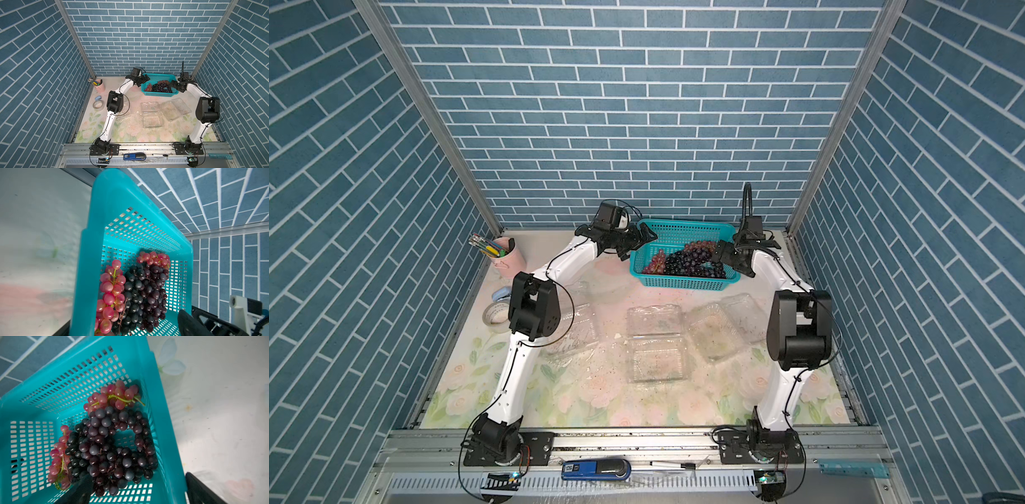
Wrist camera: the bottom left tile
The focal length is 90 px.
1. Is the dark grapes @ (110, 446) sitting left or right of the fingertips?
left
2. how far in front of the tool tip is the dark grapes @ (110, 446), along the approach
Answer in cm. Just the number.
9.3
